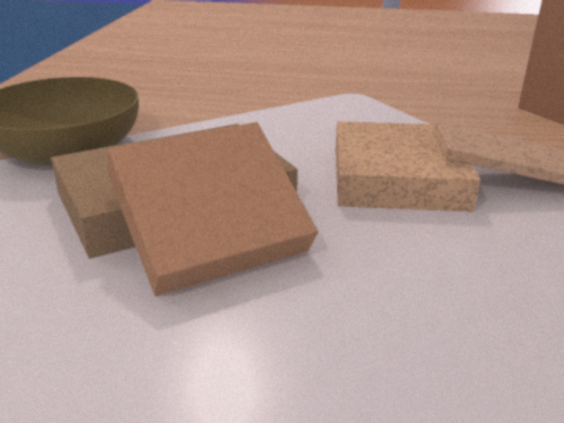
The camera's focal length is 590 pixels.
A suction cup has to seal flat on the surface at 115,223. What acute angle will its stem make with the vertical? approx. 90 deg
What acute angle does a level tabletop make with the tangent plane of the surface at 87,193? approx. 0 deg
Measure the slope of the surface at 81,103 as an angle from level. approx. 56 deg
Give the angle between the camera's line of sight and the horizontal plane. approx. 29 deg
